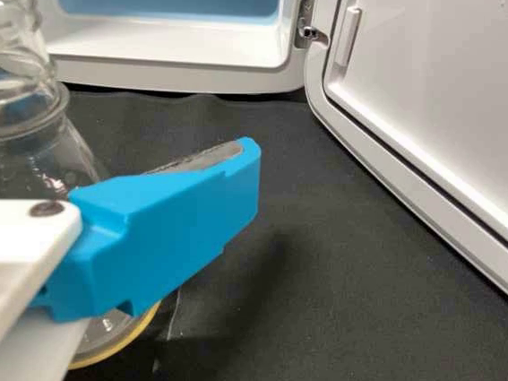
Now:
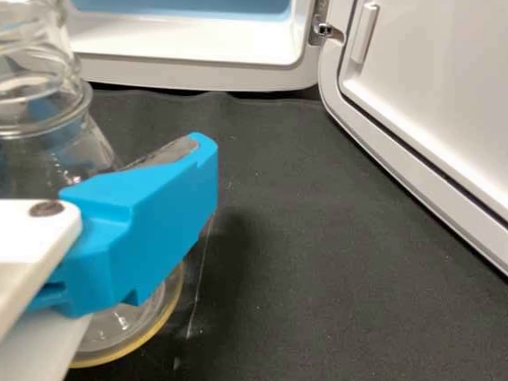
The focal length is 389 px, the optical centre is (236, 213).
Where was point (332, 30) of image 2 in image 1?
[317, 34]
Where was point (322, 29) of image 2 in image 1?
[307, 32]
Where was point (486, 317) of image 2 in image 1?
[466, 318]
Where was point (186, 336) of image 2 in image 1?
[167, 338]
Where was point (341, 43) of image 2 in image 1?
[326, 46]
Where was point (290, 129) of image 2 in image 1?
[276, 131]
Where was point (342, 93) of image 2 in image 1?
[327, 96]
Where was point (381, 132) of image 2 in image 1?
[364, 134]
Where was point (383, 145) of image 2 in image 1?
[367, 147]
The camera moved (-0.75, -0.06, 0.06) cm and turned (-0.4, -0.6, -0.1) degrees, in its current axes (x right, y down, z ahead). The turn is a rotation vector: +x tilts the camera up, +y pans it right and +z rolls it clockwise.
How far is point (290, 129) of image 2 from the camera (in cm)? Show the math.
Match in image 1: (276, 131)
Lens distortion: small
With the camera's turn undone = (276, 131) rotated by (0.4, 0.6, 0.1) degrees = (280, 128)
Parallax in x = 280 − 290 = -10 px
Pixels from centre = 280 − 236 = 44 px
Depth = (focal length × move right − pixels from centre × move ahead) / parallax = (389 × (-0.75) − 44 × 0.06) / (-10) = (-291.75 − 2.64) / (-10) = -294.39 / (-10) = 29.4 cm
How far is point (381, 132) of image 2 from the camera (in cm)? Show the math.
Match in image 1: (364, 134)
Lens distortion: small
With the camera's turn undone = (364, 134) rotated by (0.4, 0.6, 0.1) degrees = (369, 131)
Parallax in x = 369 − 381 = -12 px
Pixels from centre = 369 − 236 = 133 px
Depth = (focal length × move right − pixels from centre × move ahead) / parallax = (389 × (-0.75) − 133 × 0.06) / (-12) = (-291.75 − 7.98) / (-12) = -299.73 / (-12) = 25.0 cm
